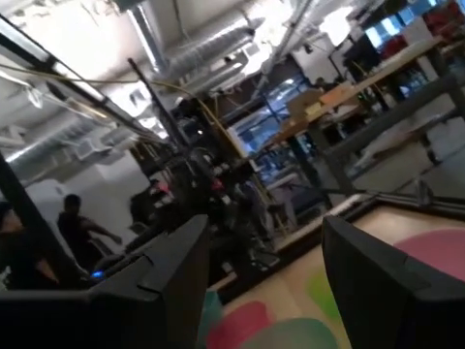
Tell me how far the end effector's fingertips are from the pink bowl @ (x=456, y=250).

14.6 inches

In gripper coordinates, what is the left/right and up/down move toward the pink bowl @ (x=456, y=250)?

10.0 inches right, 6.2 inches down

